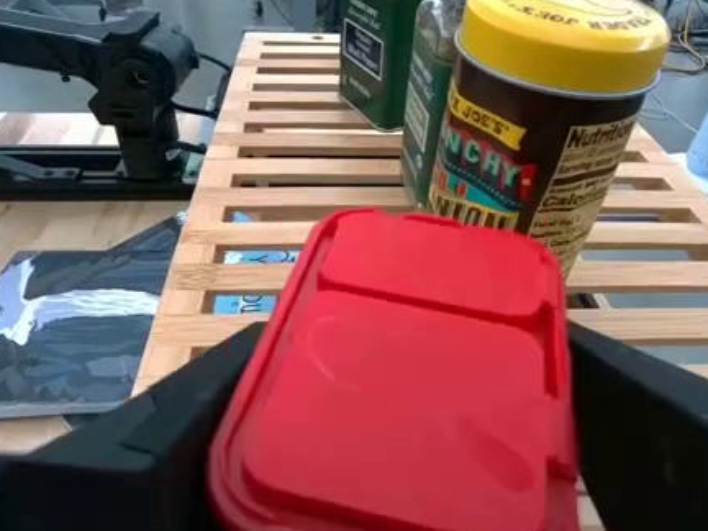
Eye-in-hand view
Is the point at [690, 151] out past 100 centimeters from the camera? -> yep
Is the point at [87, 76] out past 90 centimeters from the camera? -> nope
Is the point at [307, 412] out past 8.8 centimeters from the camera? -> nope
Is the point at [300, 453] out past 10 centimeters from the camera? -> nope
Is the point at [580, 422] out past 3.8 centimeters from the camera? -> yep
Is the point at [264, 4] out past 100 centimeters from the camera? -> yep
